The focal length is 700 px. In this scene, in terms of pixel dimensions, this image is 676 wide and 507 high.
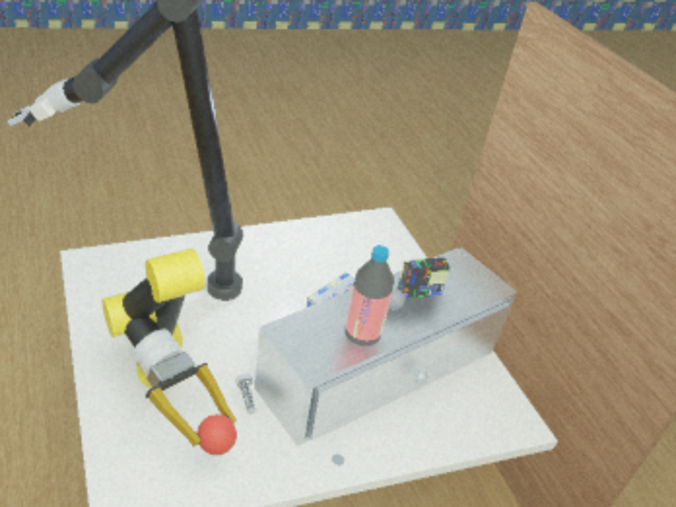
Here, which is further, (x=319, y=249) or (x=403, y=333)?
(x=319, y=249)

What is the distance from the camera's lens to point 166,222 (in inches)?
110.91

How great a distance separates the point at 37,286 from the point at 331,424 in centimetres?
155.7

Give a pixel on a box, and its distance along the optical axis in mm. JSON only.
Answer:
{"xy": [424, 276], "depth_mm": 1403}

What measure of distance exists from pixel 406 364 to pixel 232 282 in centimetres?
46.4

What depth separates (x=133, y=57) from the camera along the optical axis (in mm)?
1269

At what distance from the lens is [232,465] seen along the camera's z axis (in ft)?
4.188

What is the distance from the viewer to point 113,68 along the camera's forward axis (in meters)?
1.280

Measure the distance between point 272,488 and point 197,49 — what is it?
0.809 m

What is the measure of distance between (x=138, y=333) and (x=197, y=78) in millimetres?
485

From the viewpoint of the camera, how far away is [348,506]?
1956 millimetres

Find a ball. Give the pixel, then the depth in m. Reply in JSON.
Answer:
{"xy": [216, 434], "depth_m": 1.094}

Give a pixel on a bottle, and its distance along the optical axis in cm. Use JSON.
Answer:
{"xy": [370, 300], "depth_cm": 123.9}

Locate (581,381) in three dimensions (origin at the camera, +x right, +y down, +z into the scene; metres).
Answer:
(0.563, 0.302, 1.738)

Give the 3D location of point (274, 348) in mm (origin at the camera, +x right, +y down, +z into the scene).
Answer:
(-116, 175, 1280)

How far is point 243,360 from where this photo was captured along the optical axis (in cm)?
147.6

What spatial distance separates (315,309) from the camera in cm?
136.9

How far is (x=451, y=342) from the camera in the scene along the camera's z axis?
4.676ft
